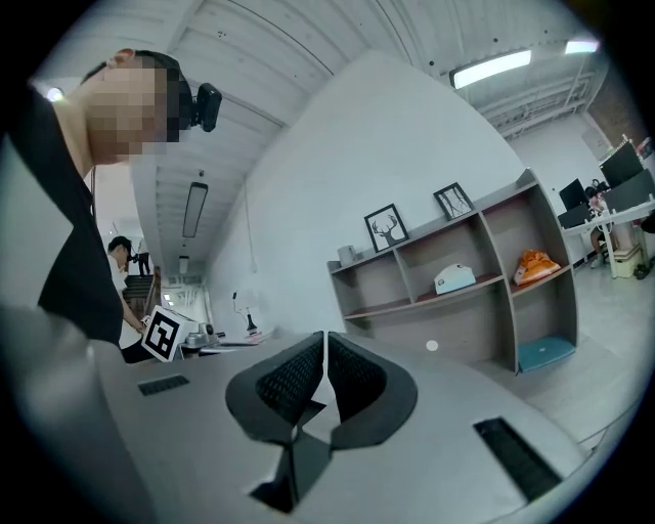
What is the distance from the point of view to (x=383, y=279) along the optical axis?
2.243 feet

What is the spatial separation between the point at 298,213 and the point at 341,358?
106.9 cm

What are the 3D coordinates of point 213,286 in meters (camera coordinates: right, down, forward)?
(-2.423, 0.565, 2.809)

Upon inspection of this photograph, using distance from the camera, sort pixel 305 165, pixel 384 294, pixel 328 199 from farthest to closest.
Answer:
1. pixel 305 165
2. pixel 328 199
3. pixel 384 294

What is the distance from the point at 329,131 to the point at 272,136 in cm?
89.2

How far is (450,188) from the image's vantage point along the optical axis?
0.485 metres

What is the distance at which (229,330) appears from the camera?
217.2 cm

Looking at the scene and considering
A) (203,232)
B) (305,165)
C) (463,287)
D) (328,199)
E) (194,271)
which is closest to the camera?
(463,287)

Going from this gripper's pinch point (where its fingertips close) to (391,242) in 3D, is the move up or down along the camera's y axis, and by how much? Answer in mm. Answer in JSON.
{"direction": "up", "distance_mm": 125}

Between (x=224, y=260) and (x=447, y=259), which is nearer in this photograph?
(x=447, y=259)

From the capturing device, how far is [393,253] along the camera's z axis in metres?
0.626

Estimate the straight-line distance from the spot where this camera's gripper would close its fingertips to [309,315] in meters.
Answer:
0.938

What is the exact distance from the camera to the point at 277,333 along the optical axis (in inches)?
48.30

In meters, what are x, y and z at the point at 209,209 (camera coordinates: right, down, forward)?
(-1.856, -0.783, 2.008)

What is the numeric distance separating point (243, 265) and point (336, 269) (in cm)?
144.6

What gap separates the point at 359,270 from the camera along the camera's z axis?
2.493 feet

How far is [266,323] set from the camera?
134.2 centimetres

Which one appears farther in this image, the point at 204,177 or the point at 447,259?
the point at 204,177

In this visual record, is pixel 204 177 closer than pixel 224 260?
Yes

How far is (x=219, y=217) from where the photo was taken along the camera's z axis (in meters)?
2.271

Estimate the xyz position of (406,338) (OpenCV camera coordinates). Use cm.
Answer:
(34.9, 35.1, 60.1)

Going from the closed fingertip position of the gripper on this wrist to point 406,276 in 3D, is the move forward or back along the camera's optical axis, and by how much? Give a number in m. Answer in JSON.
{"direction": "forward", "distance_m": 0.404}

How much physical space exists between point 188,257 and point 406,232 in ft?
12.377

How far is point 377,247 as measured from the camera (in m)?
0.647

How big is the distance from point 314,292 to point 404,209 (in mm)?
683

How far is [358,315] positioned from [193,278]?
17.344ft

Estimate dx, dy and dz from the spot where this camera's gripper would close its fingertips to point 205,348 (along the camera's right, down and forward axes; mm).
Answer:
(-156, 66, 50)
